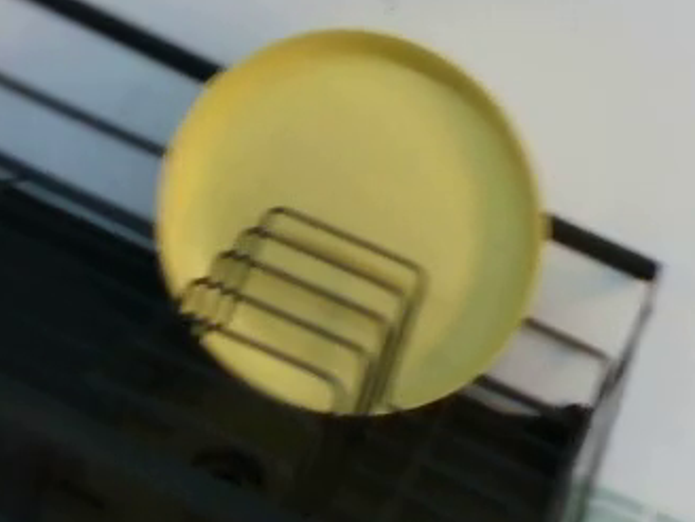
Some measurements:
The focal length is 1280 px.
[INFO] range to the surface at [221, 71]: 655 mm
[INFO] the surface at [189, 81] depth: 665 mm
[INFO] viewer distance to the surface at [85, 340]: 621 mm
[INFO] straight-line distance the surface at [189, 81] to the surface at [272, 378]: 165 mm
[INFO] the surface at [130, 238] to the surface at [90, 100] straight line: 76 mm
[INFO] the surface at [272, 378] depth from viewpoint: 605 mm
[INFO] the surface at [524, 402] depth (from camera): 676 mm
[INFO] distance from the surface at [524, 402] to the surface at [221, 71]: 234 mm
